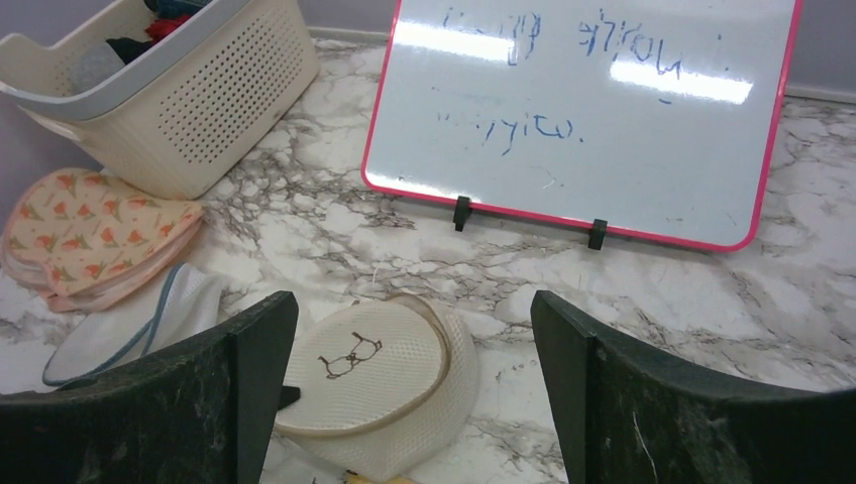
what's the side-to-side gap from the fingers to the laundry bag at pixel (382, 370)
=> Probably 34 millimeters left.
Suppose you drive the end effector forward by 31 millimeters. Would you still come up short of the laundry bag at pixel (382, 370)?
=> yes
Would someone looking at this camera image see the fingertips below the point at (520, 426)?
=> No.
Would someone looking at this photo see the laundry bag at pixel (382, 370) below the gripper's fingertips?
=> Yes.
